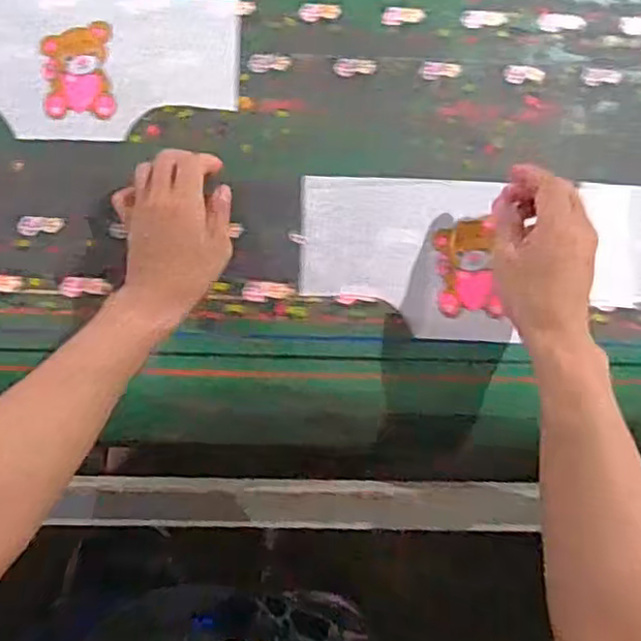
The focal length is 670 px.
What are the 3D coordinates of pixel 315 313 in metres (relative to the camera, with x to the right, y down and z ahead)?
(-0.006, -0.007, 0.575)

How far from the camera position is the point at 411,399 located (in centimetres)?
59.7

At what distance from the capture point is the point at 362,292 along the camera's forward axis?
58.3 cm

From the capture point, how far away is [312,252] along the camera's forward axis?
0.58 metres

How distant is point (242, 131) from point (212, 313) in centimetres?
16.0

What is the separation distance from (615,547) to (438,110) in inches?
14.24

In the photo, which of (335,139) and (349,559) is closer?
(335,139)

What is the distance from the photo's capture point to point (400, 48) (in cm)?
59.7

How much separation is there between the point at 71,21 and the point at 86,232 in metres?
0.19

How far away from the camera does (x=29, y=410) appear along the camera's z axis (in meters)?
0.42

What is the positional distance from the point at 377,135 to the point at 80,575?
20.19 inches

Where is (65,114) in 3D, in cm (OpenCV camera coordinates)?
(-22.1, -17.9, 54.7)

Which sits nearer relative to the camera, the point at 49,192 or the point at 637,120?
the point at 49,192

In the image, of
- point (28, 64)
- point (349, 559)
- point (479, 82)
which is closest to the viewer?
point (28, 64)

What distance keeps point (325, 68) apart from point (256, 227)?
157 millimetres

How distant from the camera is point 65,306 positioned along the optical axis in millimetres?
549

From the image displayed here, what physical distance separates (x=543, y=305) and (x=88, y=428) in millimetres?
331

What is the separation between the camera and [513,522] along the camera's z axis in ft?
1.96

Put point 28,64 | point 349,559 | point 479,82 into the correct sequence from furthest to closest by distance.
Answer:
point 349,559, point 479,82, point 28,64

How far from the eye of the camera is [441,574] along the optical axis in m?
1.23

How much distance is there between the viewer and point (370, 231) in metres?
0.58

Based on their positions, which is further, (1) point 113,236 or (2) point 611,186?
(2) point 611,186

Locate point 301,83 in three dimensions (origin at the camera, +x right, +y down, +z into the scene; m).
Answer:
(-0.017, -0.212, 0.583)
